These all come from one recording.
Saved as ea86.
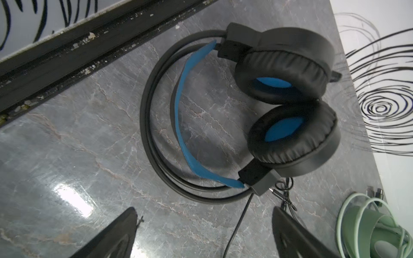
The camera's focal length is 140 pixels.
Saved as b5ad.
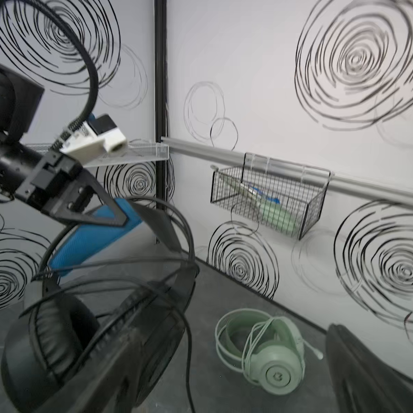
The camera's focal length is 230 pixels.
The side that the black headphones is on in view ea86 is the right.
